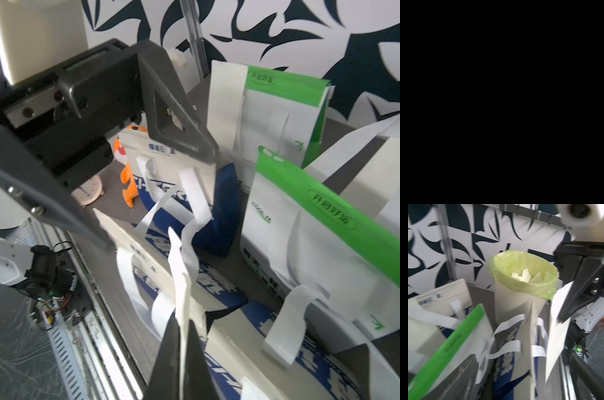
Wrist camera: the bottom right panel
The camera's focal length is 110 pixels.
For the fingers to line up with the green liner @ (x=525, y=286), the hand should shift 0.012 metres right.
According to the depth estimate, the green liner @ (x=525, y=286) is 0.344 metres from the camera.
